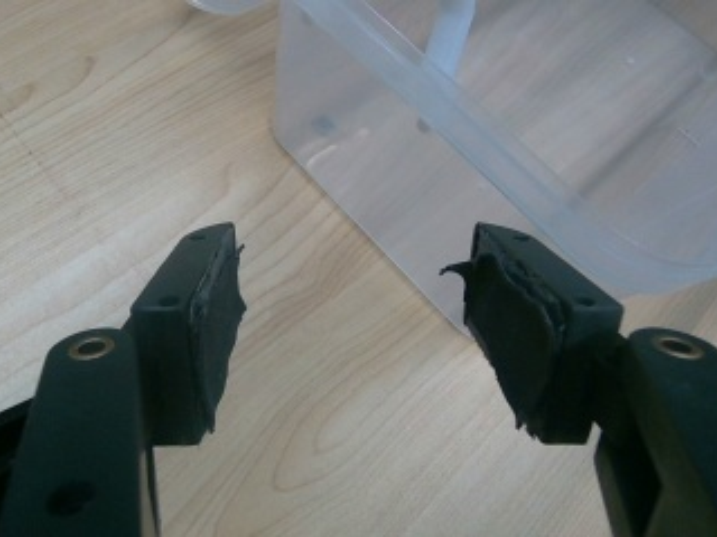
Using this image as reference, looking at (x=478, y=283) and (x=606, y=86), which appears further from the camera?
(x=606, y=86)

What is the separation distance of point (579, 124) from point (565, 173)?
0.040m

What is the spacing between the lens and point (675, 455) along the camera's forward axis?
0.189 ft

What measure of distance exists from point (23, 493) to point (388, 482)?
172 millimetres

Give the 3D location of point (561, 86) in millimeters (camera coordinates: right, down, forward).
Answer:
(126, -114, 314)

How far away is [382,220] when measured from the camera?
8.85 inches

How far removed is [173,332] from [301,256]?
0.155 meters

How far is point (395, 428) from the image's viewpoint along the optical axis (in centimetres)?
20.9

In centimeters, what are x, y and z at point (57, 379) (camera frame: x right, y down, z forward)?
(-4.2, 1.5, 6.4)

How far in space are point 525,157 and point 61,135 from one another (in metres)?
0.212

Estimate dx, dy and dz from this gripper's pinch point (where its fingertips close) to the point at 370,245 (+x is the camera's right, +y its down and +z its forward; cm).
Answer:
(0.5, -1.4, 12.9)

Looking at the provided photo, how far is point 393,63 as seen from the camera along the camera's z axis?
15.4cm

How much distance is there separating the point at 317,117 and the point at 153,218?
8.9 centimetres

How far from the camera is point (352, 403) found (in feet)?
0.685

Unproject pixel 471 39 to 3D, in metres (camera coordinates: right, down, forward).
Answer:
(0.071, -0.145, 0.313)

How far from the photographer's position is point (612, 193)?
289 millimetres

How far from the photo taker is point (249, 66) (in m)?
0.267

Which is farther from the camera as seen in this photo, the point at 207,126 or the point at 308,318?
the point at 207,126

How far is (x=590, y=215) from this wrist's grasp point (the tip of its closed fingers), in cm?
7.1

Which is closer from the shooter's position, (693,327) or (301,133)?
(301,133)

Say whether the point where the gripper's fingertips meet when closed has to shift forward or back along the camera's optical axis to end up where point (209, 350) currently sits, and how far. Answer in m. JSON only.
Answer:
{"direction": "back", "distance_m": 0.030}

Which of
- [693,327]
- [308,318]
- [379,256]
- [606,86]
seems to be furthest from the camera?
[606,86]

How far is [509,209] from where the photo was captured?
0.545 ft

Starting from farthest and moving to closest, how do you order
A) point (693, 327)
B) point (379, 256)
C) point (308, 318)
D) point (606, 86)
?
1. point (606, 86)
2. point (693, 327)
3. point (379, 256)
4. point (308, 318)

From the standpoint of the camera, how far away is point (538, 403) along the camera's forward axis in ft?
0.278

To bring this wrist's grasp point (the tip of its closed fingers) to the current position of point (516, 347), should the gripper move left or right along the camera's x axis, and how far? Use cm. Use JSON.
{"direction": "right", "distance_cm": 2.8}

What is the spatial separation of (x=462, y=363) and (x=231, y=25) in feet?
0.741
